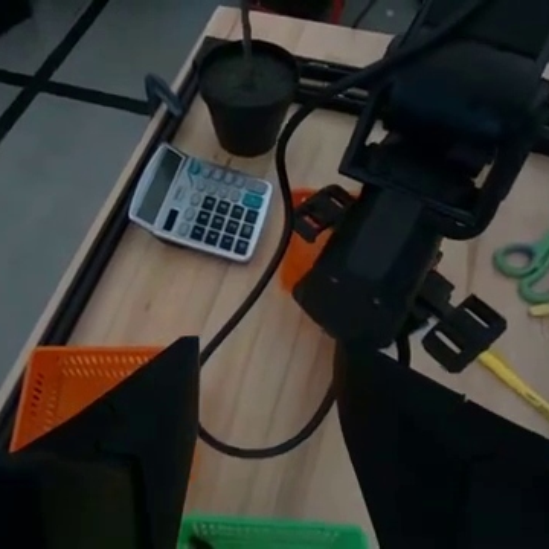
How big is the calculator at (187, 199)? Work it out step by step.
Physical span ≈ 14.7 cm
Opposite edges: (139, 181), (260, 227)
Span in the image = √((260 - 139)² + (227 - 181)²) = 129 px
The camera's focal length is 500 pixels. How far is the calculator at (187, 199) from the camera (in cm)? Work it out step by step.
Depth = focal length × physical span / span in the image = 500 × 14.7 / 129 = 57.0 cm
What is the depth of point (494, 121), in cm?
23.0
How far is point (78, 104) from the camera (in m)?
1.870
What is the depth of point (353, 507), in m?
0.431
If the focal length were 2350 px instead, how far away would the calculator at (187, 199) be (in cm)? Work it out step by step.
Depth = focal length × physical span / span in the image = 2350 × 14.7 / 129 = 267.8 cm
